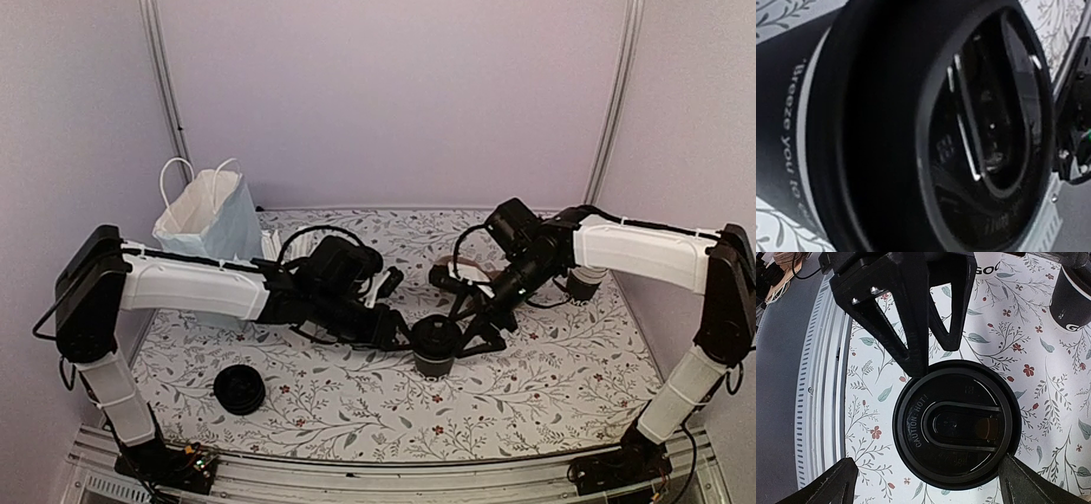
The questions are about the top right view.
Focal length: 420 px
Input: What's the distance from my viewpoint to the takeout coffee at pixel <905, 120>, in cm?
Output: 7.9 cm
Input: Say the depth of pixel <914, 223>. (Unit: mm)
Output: 84 mm
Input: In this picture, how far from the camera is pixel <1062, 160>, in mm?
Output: 451 mm
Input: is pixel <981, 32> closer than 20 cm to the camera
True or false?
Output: true
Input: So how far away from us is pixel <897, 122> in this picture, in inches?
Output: 3.2 in
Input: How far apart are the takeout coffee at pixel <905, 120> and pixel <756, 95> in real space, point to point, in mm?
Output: 48 mm
